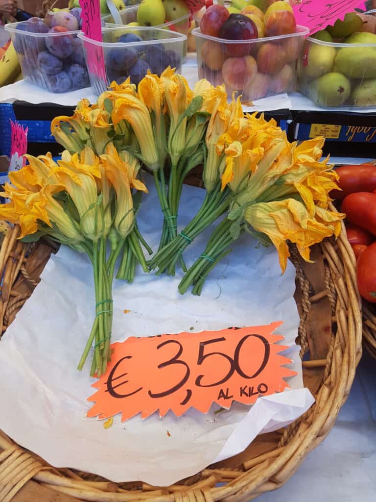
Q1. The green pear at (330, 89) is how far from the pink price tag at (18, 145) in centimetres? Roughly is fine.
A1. 46cm

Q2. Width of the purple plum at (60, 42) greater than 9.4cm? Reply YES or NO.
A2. NO

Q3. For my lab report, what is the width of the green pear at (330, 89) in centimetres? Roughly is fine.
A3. 6cm

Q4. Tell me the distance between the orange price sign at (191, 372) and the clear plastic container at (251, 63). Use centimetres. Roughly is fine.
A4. 50cm

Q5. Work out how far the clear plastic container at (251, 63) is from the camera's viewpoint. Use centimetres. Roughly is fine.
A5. 96cm

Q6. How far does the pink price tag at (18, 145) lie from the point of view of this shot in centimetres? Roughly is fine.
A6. 86cm

